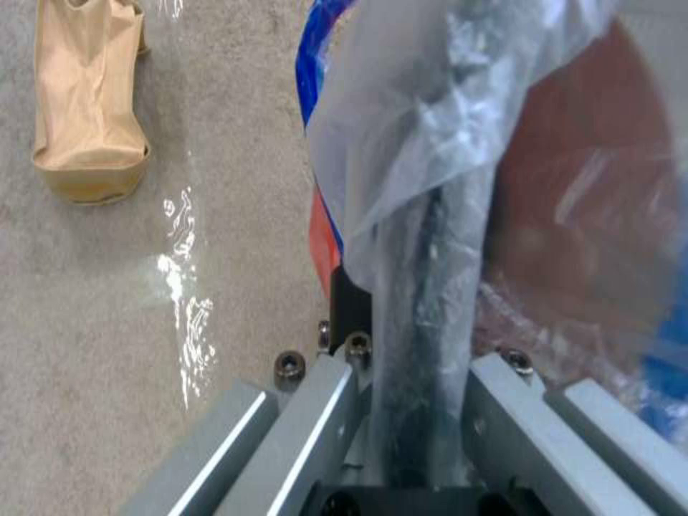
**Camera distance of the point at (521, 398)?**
Approx. 8 centimeters.

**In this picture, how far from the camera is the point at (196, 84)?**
Approx. 40 centimeters.

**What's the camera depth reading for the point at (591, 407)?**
Approx. 8 centimeters.

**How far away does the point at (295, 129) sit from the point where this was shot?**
Approx. 42 centimeters.

